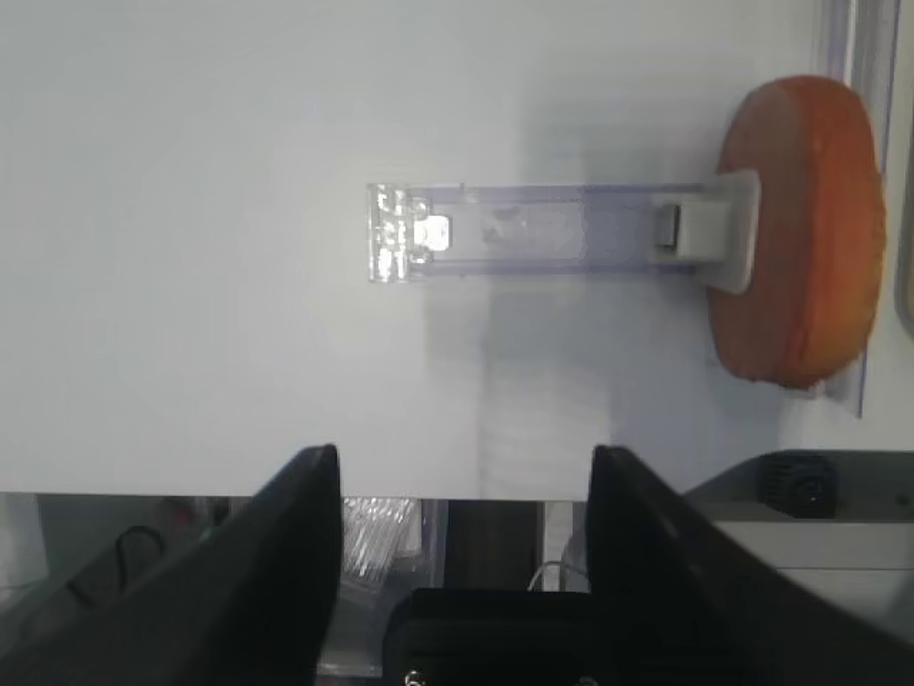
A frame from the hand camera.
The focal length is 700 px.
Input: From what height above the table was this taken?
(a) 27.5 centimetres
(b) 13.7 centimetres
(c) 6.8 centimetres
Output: (a)
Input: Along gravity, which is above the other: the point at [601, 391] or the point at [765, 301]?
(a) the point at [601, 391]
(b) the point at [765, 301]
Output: (b)
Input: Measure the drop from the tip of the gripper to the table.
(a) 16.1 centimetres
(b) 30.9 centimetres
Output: (a)
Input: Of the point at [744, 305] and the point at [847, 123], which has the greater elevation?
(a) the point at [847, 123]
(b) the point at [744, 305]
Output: (a)
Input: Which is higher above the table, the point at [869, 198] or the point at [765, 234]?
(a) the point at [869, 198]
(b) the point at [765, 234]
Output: (a)
